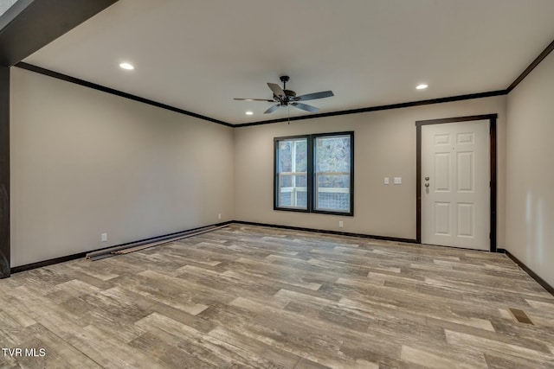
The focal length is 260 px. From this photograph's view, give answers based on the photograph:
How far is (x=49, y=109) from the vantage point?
3520mm

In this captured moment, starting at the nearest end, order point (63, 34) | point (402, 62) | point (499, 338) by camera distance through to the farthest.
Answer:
point (499, 338)
point (63, 34)
point (402, 62)

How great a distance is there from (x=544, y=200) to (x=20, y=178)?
243 inches

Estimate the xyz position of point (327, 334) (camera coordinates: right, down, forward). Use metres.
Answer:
(0.39, 1.15, 2.03)

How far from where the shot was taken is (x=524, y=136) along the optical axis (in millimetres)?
3516

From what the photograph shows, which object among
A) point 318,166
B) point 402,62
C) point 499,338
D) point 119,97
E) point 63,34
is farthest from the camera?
point 318,166

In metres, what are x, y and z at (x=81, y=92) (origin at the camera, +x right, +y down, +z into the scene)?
(-2.85, -1.34, 3.84)

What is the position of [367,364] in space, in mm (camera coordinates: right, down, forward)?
(582, 1159, 1693)

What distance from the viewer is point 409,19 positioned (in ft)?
7.68

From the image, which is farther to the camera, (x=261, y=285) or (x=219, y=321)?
(x=261, y=285)

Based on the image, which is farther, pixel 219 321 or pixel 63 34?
pixel 63 34

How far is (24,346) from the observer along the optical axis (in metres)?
1.84

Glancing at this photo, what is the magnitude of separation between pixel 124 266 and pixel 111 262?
324mm

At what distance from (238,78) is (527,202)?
4152 mm

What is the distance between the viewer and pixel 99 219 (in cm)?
407

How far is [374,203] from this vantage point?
5176mm

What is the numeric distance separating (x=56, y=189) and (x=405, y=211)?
5.57 metres

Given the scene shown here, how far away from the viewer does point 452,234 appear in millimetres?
4570

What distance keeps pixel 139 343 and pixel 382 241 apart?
4307mm

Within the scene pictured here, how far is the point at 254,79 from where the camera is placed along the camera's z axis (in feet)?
12.2

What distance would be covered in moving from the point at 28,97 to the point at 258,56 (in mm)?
2963

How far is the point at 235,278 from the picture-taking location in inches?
123

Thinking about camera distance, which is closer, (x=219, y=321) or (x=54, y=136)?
(x=219, y=321)
